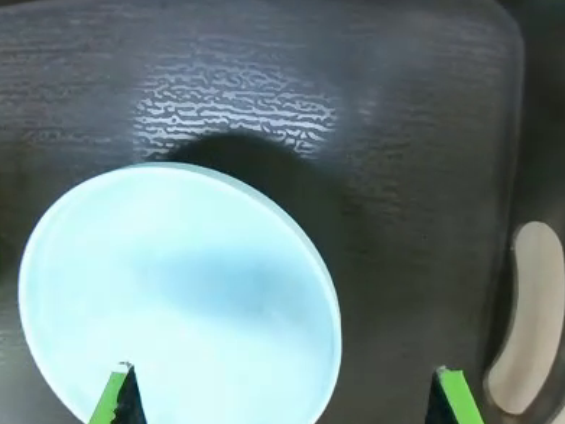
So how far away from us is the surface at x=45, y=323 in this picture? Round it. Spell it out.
eighteen centimetres
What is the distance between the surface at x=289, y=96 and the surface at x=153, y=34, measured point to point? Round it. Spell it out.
six centimetres
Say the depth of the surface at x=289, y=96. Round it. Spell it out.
nineteen centimetres
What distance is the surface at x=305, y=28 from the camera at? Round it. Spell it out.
nineteen centimetres
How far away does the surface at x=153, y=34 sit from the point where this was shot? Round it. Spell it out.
nineteen centimetres
